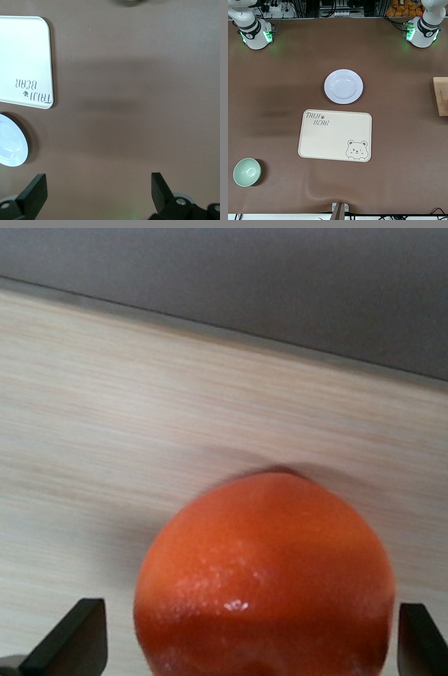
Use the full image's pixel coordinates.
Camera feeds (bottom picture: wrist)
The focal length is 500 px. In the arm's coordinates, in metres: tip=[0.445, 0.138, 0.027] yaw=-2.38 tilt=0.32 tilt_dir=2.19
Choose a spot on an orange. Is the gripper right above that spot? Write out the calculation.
Orange: at (265, 605)
Going straight down, the gripper lands at: (253, 629)
Error right in the image ≈ 0.008 m
Error up in the image ≈ 0.037 m
Image right, in the arm's axes = (cos(yaw), sin(yaw)) = (cos(-2.38), sin(-2.38)) = (-0.724, -0.690)
Image up, in the arm's axes = (-sin(yaw), cos(yaw)) = (0.690, -0.724)
Move = error right · image right + error up · image up = 0.008 · (-0.724, -0.690) + 0.037 · (0.690, -0.724) = (0.020, -0.032) m
Target = tip + move = (0.445, 0.138) + (0.020, -0.032) = (0.465, 0.106) m
Distance to move = √(0.020² + (-0.032)²) = 0.038 m
Lined up (within 0.02 m)? 0.038 ≥ 0.02, so no
